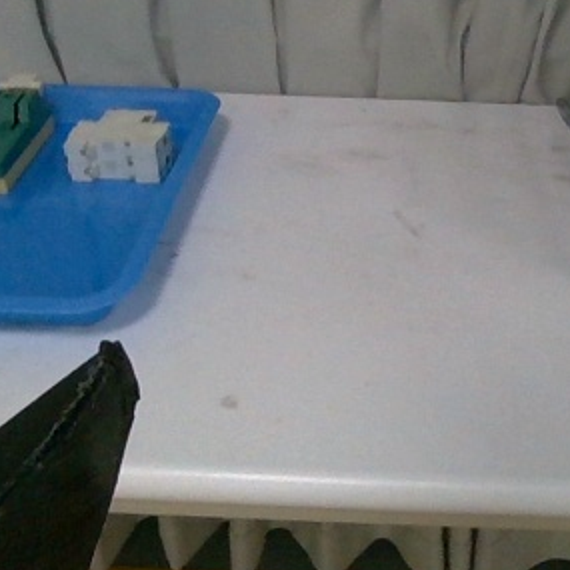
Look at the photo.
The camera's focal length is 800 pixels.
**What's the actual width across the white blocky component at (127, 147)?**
86 millimeters

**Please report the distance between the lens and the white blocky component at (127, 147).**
651 millimeters

